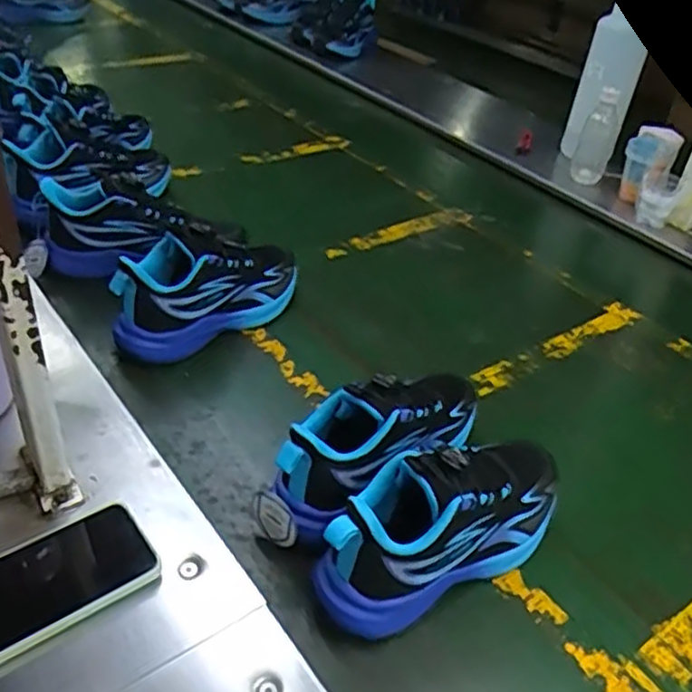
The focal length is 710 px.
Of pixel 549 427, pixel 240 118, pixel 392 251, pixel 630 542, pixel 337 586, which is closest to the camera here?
pixel 337 586

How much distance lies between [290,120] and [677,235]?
741 mm

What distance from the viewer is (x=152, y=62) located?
1.413 meters

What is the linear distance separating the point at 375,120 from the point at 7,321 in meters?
1.006

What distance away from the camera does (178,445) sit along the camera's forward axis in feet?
2.126

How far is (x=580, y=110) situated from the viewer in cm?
118.1

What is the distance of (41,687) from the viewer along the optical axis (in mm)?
453

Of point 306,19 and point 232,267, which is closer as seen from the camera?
point 232,267

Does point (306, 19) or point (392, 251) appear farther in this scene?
point (306, 19)

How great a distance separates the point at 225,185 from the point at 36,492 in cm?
64.7

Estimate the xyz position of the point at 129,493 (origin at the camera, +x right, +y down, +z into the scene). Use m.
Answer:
(-0.176, 0.120, 0.575)

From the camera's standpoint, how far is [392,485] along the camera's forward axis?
522 millimetres

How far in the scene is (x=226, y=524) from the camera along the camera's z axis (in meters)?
0.584

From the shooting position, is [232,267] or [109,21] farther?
[109,21]

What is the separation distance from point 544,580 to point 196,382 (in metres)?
0.383

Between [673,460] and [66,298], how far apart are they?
0.672m

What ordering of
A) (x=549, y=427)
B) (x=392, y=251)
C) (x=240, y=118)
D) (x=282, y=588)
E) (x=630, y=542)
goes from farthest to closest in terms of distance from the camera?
(x=240, y=118), (x=392, y=251), (x=549, y=427), (x=630, y=542), (x=282, y=588)

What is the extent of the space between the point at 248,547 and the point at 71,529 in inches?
5.36

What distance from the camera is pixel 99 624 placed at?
1.620 feet

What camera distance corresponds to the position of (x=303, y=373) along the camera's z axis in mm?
749

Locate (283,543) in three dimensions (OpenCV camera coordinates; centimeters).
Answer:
(-4.9, 15.8, 56.3)

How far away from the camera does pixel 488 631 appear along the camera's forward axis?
525mm

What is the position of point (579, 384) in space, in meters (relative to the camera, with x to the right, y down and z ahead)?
(0.254, 0.042, 0.771)
